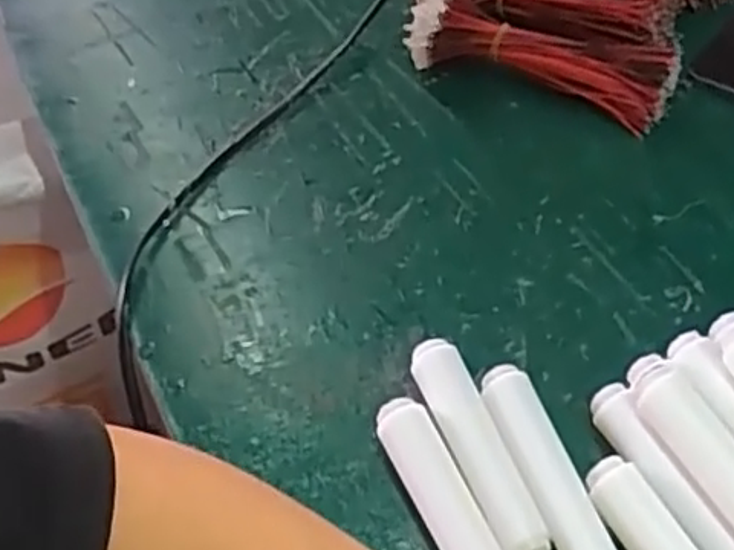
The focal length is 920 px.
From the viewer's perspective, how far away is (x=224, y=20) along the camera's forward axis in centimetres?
55.9

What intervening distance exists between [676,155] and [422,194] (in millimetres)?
128

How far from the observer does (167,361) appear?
0.398m

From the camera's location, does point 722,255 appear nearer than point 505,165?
Yes

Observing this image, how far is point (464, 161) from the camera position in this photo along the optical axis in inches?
17.93

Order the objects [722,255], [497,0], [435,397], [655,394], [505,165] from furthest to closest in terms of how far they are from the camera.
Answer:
[497,0] → [505,165] → [722,255] → [435,397] → [655,394]

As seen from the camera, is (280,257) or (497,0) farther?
(497,0)

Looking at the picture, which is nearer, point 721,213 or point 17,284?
point 721,213

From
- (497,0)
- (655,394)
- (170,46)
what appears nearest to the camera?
(655,394)

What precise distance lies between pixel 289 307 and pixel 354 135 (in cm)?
11.5

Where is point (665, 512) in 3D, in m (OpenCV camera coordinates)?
(0.101, 0.080, 0.313)

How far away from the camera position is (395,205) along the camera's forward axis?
440 millimetres

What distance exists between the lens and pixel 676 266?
1.299ft

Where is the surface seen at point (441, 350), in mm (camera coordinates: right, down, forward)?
(29, 29, 362)

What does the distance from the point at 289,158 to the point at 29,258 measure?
0.863ft

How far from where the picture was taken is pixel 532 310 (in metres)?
0.392

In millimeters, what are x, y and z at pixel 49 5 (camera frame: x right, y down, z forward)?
(-202, -173, 591)

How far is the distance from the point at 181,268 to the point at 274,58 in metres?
0.154

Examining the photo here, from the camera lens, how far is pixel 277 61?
1.717ft

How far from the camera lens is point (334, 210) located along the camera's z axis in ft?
1.466

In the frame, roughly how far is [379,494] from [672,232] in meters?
0.178

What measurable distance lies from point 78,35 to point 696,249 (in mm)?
391

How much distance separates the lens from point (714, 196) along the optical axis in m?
0.418
